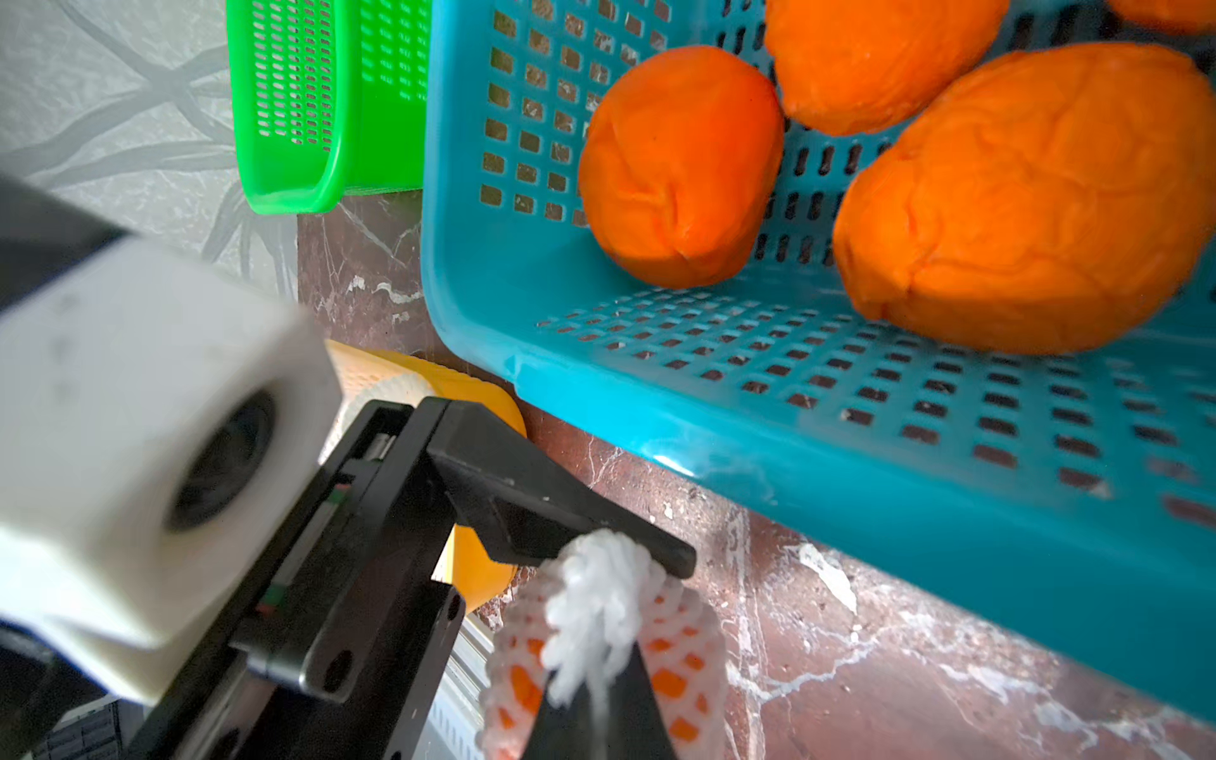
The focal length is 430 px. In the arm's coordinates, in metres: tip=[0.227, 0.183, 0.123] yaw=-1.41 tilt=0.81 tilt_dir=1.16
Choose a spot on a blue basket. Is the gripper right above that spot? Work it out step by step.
Blue basket: at (1015, 479)
Where the gripper would land: (596, 626)
Error right in the picture ≈ 0.066 m
Error up in the picture ≈ 0.039 m
Picture right, in the arm's axes = (cos(yaw), sin(yaw)) = (cos(-1.41), sin(-1.41)) = (0.160, -0.987)
Picture up, in the arm's axes = (-sin(yaw), cos(yaw)) = (0.987, 0.160)
Move = error right × picture right + error up × picture up = 0.066 × (0.160, -0.987) + 0.039 × (0.987, 0.160) = (0.049, -0.059) m
New position = tip + move = (0.227, 0.183) + (0.049, -0.059) = (0.276, 0.124) m
Length of the move = √(0.049² + (-0.059)²) = 0.077 m
Lined up (within 0.02 m)? 0.077 ≥ 0.02, so no
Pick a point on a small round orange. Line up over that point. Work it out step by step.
Small round orange: at (867, 59)
Where the gripper would land: (596, 626)
Error right in the picture ≈ 0.037 m
Error up in the picture ≈ 0.127 m
Picture right, in the arm's axes = (cos(yaw), sin(yaw)) = (cos(-1.41), sin(-1.41)) = (0.160, -0.987)
Picture up, in the arm's axes = (-sin(yaw), cos(yaw)) = (0.987, 0.160)
Move = error right × picture right + error up × picture up = 0.037 × (0.160, -0.987) + 0.127 × (0.987, 0.160) = (0.131, -0.016) m
New position = tip + move = (0.227, 0.183) + (0.131, -0.016) = (0.358, 0.167) m
Length of the move = √(0.131² + (-0.016)²) = 0.132 m
Lined up already (within 0.02 m)? 0.132 ≥ 0.02, so no
